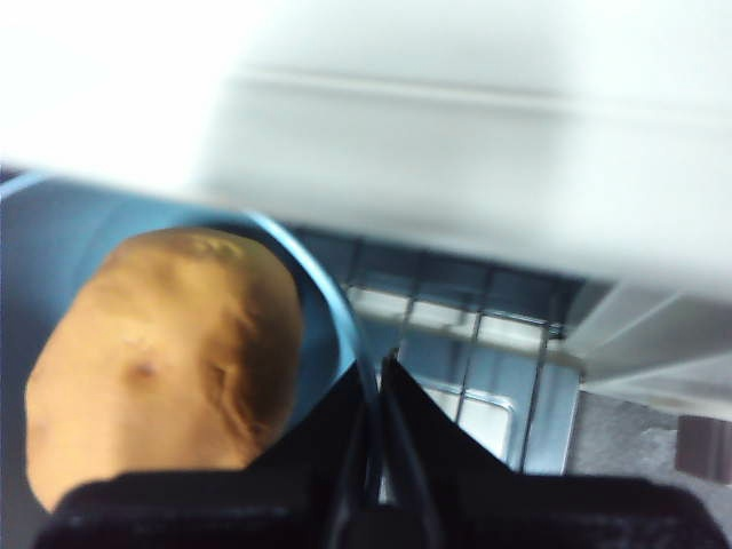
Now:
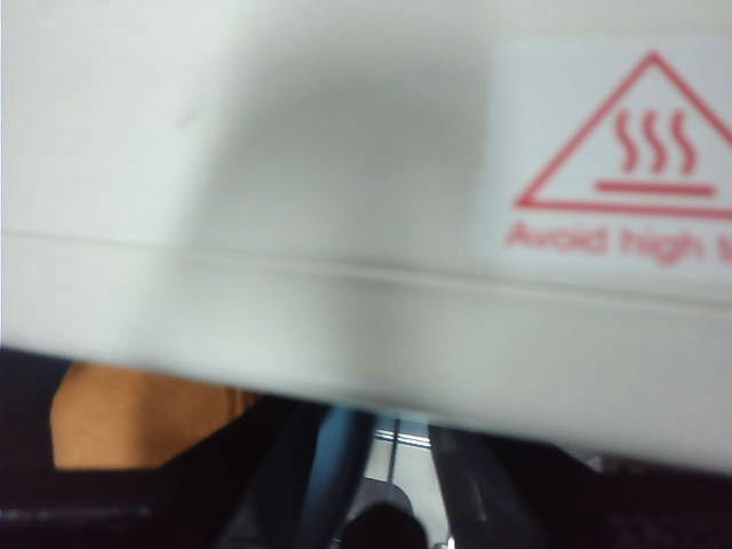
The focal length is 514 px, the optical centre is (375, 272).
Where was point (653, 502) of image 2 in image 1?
on the gripper
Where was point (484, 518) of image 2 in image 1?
on the gripper
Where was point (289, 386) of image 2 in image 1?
moved
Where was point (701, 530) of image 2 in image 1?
on the gripper
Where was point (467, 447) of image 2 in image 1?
on the gripper
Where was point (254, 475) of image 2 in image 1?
on the gripper
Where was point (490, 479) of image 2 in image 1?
on the gripper
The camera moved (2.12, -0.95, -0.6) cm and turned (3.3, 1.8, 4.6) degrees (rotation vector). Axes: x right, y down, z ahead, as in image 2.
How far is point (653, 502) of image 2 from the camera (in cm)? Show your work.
Same point in image 1: it moves with the camera, so can't triangulate
Estimated depth ≈ 5.5 cm
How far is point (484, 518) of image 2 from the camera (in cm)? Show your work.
Same point in image 1: it moves with the camera, so can't triangulate
Estimated depth ≈ 8.2 cm
